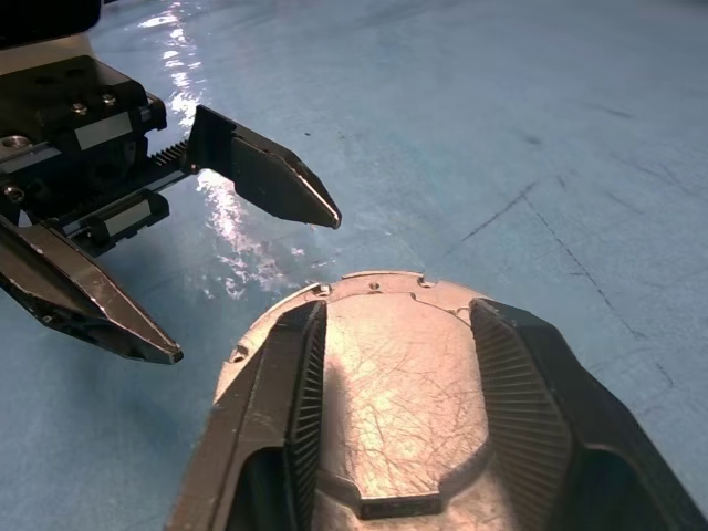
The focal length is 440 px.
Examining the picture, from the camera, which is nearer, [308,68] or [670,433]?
[670,433]

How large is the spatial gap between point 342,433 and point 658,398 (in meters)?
0.112

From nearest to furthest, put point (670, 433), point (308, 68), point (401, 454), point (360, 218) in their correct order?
point (401, 454)
point (670, 433)
point (360, 218)
point (308, 68)

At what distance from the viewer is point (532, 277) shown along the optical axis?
18.1 cm

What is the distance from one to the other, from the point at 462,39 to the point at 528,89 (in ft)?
0.335

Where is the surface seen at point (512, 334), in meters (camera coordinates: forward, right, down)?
(0.087, 0.032, 0.014)

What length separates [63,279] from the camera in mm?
106

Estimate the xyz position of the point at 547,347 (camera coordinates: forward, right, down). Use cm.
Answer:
(7.9, 3.6, 1.5)

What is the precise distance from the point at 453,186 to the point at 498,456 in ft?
0.537

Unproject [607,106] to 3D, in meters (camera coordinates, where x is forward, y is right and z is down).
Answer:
(0.271, 0.160, -0.100)

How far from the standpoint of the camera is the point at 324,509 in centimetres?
8.6

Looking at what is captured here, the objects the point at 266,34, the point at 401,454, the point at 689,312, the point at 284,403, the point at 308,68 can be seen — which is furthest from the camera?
the point at 266,34

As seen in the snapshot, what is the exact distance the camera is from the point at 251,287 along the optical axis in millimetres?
193

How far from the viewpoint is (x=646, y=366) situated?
14.9 centimetres

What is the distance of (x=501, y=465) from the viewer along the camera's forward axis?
0.282 ft

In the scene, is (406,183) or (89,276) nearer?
(89,276)

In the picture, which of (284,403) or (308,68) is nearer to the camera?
(284,403)

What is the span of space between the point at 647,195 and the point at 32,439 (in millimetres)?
277

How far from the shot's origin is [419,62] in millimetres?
341

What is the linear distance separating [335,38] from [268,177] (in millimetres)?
298

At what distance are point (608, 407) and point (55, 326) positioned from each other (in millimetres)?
122

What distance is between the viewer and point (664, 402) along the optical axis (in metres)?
0.140

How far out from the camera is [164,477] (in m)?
0.137
